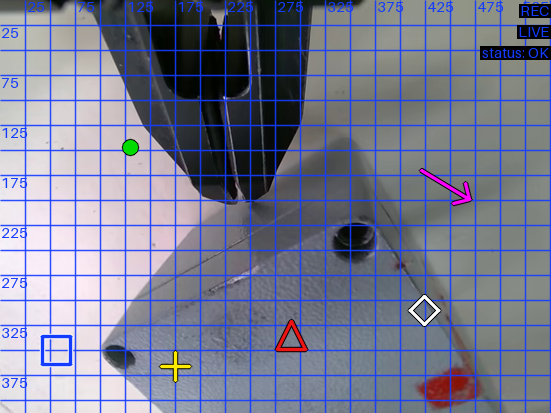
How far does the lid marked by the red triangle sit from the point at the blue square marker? About 17.3cm.
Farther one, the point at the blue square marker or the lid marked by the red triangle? It would be the point at the blue square marker.
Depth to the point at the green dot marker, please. 12.5cm or so.
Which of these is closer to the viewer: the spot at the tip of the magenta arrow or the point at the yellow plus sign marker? The point at the yellow plus sign marker sits closer.
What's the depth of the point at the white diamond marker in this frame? The point at the white diamond marker sits about 6.4cm away.
